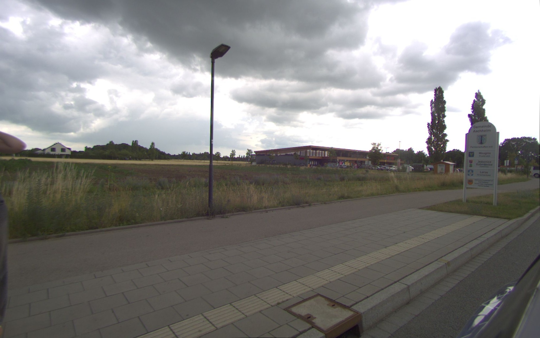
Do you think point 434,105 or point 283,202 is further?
point 434,105

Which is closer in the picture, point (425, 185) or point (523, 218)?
point (523, 218)

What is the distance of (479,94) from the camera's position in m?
53.0

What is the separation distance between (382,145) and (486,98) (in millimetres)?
21812

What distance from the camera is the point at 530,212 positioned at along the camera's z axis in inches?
335

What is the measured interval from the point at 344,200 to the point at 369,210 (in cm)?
212

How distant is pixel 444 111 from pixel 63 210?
6670 centimetres

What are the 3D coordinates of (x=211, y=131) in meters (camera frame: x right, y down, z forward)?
(-1.44, -0.87, 7.35)

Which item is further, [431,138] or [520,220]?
[431,138]

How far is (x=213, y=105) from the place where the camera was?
24.2 feet

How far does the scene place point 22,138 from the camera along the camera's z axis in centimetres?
221

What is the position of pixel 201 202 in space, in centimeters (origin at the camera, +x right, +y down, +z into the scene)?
(-170, 93, 738)

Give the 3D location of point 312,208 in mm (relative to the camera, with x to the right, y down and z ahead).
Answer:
(1442, 1278, 8816)

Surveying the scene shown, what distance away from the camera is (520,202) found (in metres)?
10.0

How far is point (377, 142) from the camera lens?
6944 cm

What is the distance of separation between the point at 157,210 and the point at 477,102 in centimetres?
6303

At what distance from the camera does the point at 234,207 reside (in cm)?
790

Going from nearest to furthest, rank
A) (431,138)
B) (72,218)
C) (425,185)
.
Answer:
(72,218), (425,185), (431,138)

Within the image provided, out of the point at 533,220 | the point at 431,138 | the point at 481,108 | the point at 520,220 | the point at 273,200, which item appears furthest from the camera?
the point at 431,138

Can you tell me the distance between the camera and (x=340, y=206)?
9287mm

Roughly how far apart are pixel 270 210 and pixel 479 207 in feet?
19.8

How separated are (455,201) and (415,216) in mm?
3993

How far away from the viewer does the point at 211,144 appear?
7.32 metres
